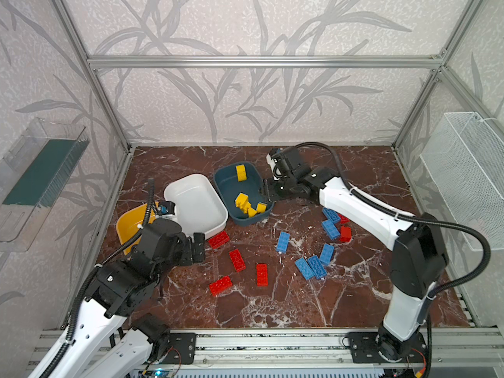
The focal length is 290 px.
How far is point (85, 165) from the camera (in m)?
0.99
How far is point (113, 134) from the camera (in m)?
1.17
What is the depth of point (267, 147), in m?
1.23
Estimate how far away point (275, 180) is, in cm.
78.9
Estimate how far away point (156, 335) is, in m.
0.65
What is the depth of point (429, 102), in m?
1.07
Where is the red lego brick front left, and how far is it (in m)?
(223, 283), 0.840 m
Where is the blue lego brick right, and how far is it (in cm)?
(326, 255), 90.3 cm
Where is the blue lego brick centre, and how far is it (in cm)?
(283, 242), 93.5 cm
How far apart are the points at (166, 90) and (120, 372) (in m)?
0.86
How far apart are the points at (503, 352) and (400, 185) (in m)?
0.56
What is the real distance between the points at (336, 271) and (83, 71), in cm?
105.3
